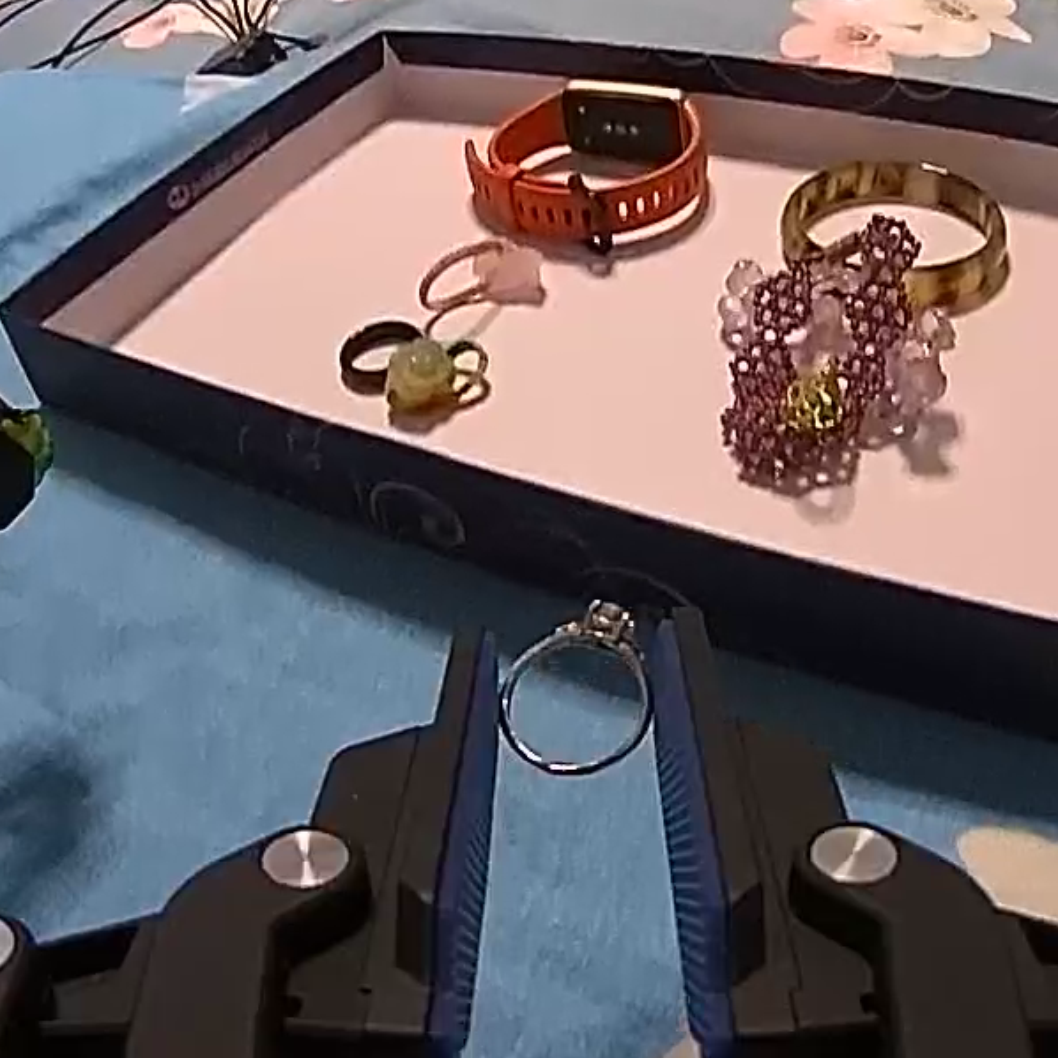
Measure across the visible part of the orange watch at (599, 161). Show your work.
Physical size ≈ 7.1 cm
Endpoints: (486, 217), (696, 115)
Apparent size = √((696 - 486)² + (217 - 115)²) = 233 px
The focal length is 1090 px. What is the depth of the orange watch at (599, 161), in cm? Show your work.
Depth = focal length · physical size / apparent size = 1090 · 7.1 / 233 = 33.2 cm
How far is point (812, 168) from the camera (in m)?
0.32
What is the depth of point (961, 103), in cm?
29.4
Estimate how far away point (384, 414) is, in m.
0.26
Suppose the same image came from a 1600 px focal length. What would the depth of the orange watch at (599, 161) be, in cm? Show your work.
Depth = focal length · physical size / apparent size = 1600 · 7.1 / 233 = 48.8 cm
